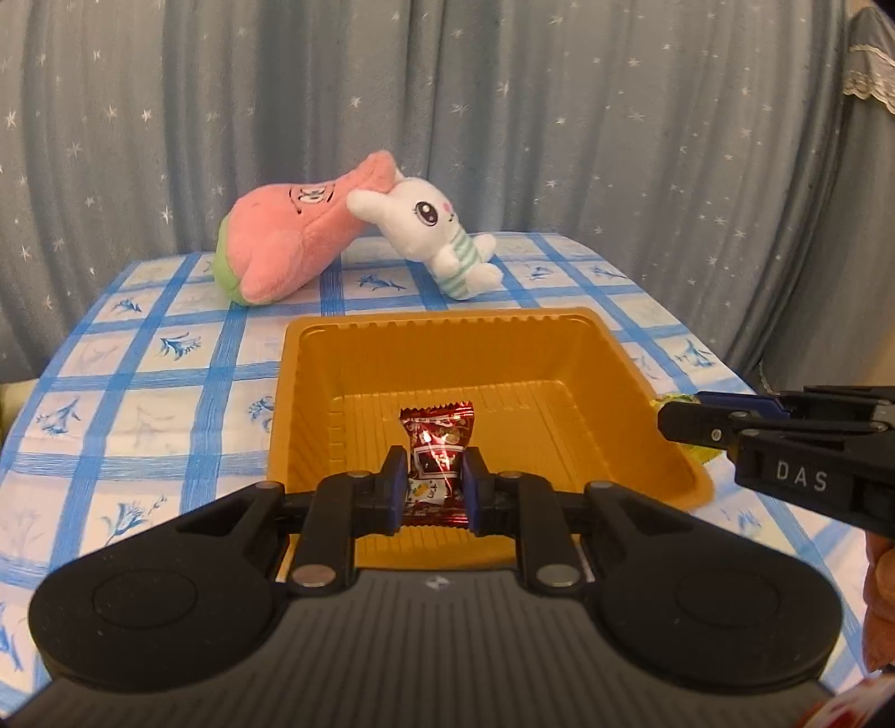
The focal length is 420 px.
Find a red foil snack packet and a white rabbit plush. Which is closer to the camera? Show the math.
Red foil snack packet: at (437, 442), depth ≈ 15.0 cm
White rabbit plush: at (442, 235), depth ≈ 43.8 cm
Comparison: 15.0 < 43.8
Closer to the camera: red foil snack packet
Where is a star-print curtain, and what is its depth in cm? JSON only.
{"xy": [503, 111], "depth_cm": 56.9}
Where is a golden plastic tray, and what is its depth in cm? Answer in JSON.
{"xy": [313, 392], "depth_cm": 30.5}
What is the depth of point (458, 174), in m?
0.657
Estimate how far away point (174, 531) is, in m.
0.064
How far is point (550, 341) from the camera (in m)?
0.365
